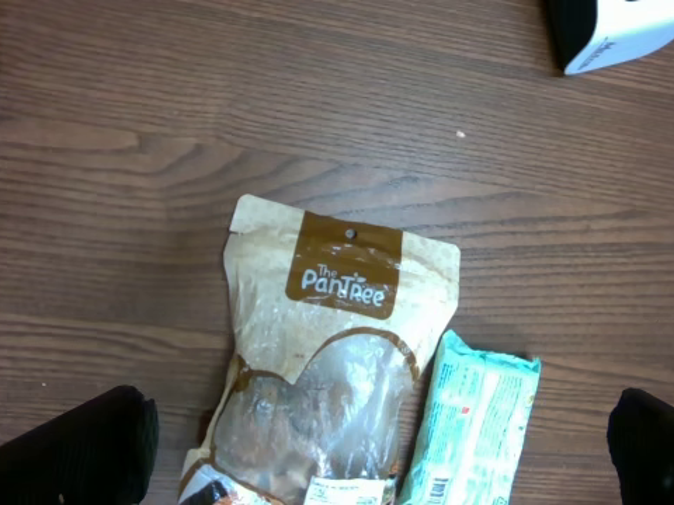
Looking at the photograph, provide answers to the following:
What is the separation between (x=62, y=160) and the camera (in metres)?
0.297

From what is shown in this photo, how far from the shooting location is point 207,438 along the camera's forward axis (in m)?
0.284

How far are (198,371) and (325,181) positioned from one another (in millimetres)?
151

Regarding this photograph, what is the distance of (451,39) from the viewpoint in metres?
0.322

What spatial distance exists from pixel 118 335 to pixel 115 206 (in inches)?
3.25

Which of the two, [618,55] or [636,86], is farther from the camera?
[636,86]

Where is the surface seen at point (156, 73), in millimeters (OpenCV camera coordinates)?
(-116, -116, 302)

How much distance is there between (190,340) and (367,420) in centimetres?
12.6

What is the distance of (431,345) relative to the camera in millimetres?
303

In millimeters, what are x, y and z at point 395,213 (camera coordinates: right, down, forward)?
(41, -27, 318)

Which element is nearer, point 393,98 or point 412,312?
point 412,312

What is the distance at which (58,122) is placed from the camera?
0.297 meters

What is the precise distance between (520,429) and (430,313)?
0.103m

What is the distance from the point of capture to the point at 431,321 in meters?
0.301

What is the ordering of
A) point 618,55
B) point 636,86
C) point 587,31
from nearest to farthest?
1. point 587,31
2. point 618,55
3. point 636,86

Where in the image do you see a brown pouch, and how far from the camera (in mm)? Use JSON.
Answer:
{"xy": [339, 351], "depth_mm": 285}

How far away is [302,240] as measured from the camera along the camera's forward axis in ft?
0.976

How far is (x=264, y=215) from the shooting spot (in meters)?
0.304
